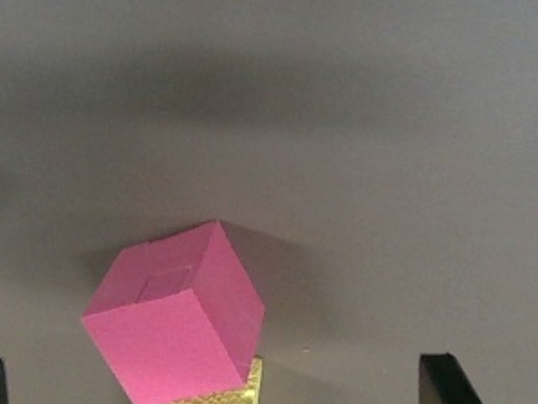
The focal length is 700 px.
* **the mauve-pink block at <174, 314> physical width:** 8 centimetres
